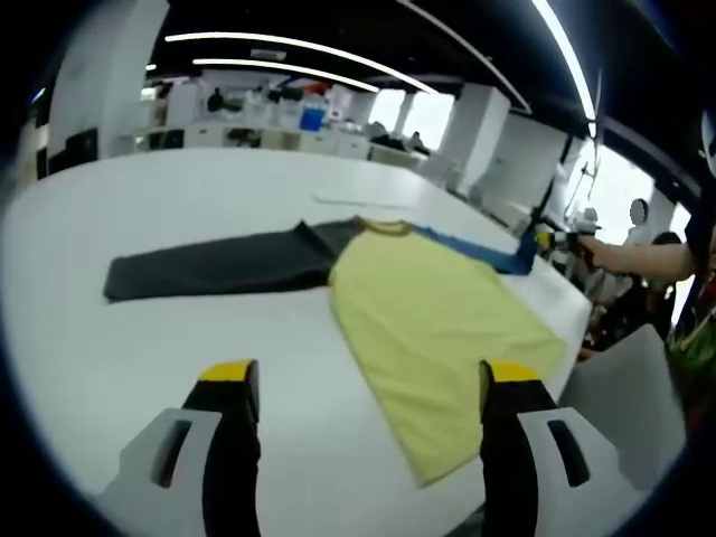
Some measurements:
camera range to the point at (425,455) (inches)	5.6
the point at (316,207) distance to camera (inches)	18.9
the point at (502,115) z distance from camera (inches)	132.2
lens-to-point at (514,97) distance (inches)	119.7
depth reading for the point at (427,209) (inches)	27.8
d(the point at (427,209), the point at (316,207)) (inches)	14.7
Euclidean distance the point at (388,119) to the point at (514,97) (inches)	131.7
distant one of the point at (242,357), the point at (388,119)	point at (388,119)
